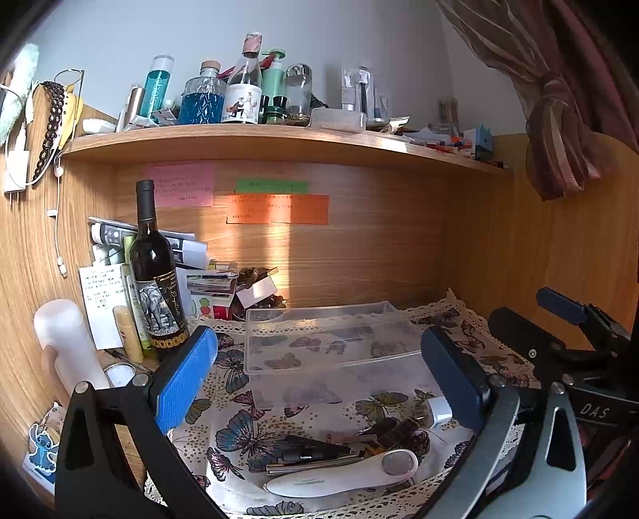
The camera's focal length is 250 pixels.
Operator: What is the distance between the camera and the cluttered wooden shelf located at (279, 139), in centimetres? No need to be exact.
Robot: The cluttered wooden shelf located at (279, 139) sits about 26 cm away.
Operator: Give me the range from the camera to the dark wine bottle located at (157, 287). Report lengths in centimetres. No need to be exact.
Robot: Roughly 27 cm from the viewpoint.
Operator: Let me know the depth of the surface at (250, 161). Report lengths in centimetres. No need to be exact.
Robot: Somewhere near 43 cm.
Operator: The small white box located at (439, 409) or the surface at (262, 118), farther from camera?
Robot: Probably the surface at (262, 118).
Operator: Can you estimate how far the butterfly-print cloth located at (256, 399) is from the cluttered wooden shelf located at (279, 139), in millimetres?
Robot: About 314 mm, straight-line.
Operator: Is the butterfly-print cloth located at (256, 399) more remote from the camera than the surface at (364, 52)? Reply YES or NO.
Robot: NO.
